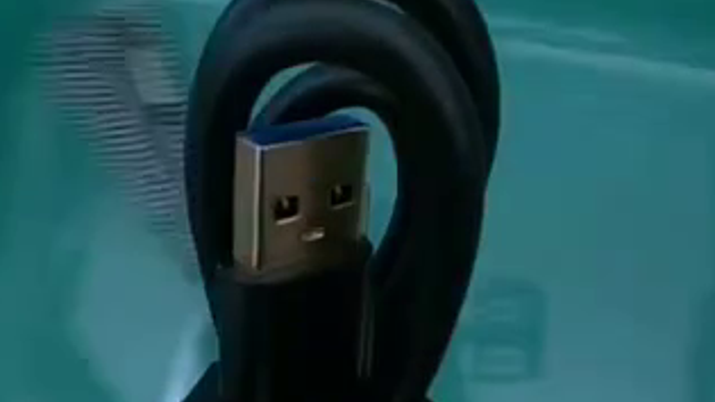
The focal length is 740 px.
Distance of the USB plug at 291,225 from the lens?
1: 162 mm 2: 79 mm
2
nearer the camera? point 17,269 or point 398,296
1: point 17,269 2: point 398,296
2
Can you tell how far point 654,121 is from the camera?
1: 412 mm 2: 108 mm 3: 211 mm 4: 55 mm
3
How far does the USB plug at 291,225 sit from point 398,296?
16 mm
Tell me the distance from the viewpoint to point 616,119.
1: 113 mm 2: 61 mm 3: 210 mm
3
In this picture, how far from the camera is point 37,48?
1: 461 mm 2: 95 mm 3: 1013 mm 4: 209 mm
4
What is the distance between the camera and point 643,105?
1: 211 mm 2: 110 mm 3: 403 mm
1
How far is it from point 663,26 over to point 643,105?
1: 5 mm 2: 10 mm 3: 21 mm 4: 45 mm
3
